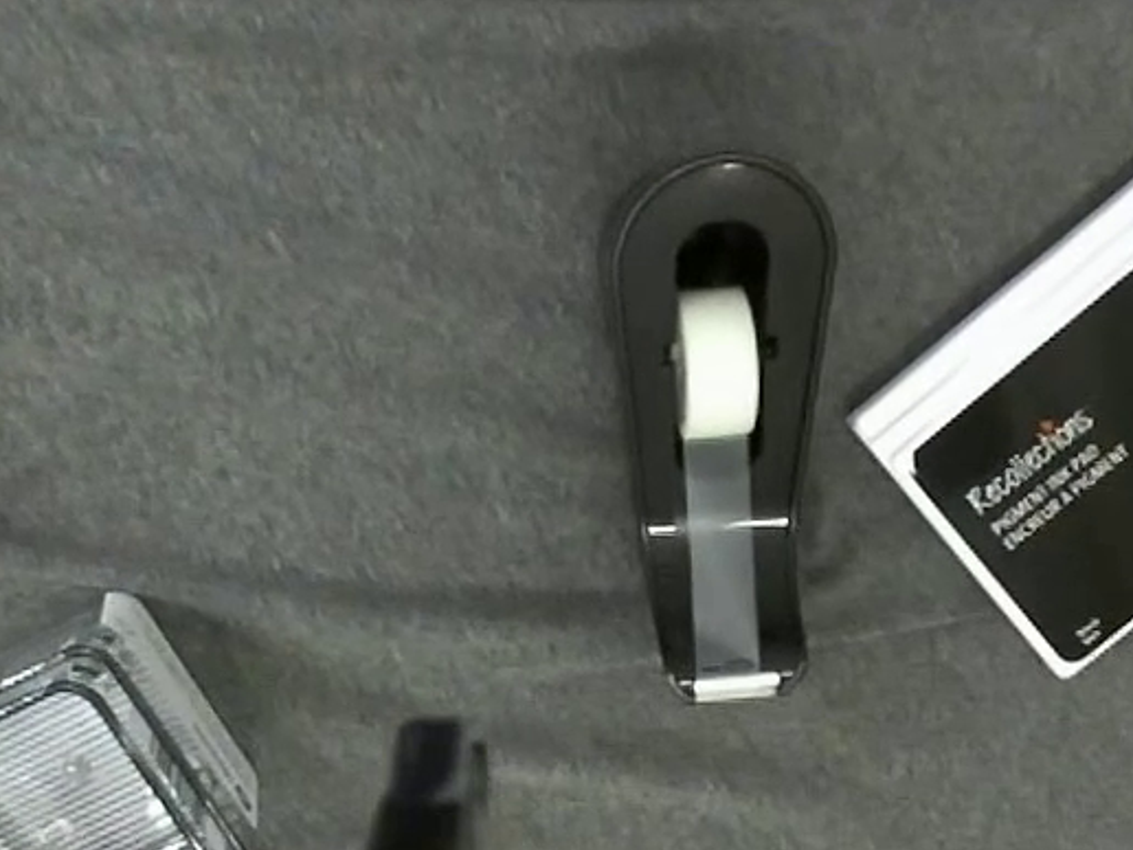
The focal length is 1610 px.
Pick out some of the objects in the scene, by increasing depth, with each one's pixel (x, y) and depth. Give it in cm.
- tape roll: [719, 361]; 45.4 cm
- black tape dispenser: [721, 269]; 45.7 cm

